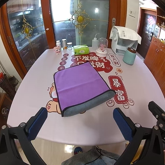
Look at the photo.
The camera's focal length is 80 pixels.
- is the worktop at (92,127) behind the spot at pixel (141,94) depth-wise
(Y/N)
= N
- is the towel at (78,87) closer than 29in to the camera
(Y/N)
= Y
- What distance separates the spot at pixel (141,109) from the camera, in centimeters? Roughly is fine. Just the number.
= 33
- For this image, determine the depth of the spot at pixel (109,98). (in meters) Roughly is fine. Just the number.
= 0.38
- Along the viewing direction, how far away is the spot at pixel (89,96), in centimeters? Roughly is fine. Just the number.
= 40
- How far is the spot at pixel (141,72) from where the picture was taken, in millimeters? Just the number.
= 552
